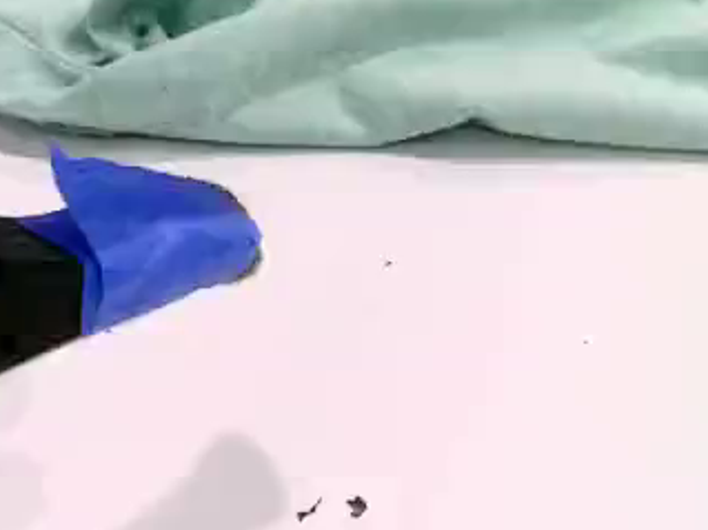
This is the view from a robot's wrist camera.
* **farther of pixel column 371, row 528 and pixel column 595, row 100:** pixel column 595, row 100
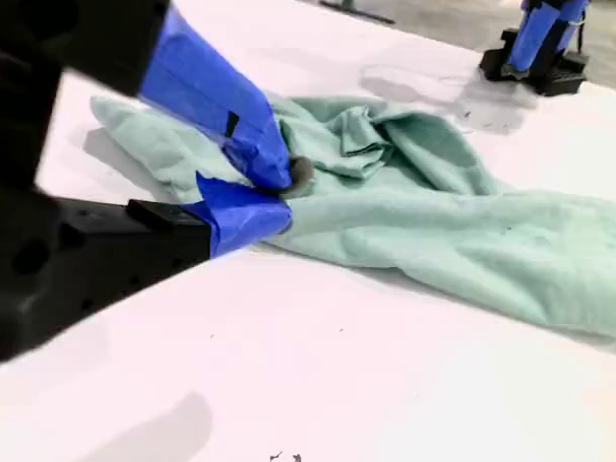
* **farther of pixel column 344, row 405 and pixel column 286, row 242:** pixel column 286, row 242
